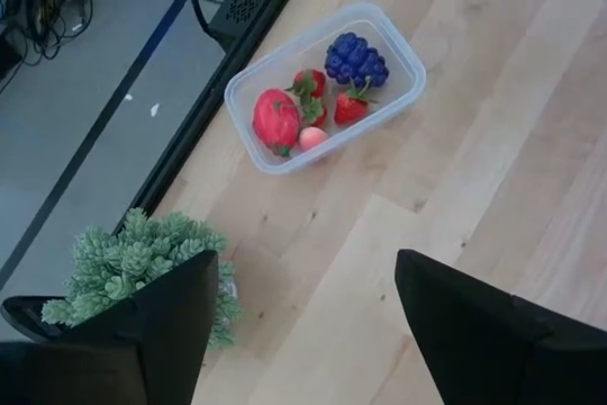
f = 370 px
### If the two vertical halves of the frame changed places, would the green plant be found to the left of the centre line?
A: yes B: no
B

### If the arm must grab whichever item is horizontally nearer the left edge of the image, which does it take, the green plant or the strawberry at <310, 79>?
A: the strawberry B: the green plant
B

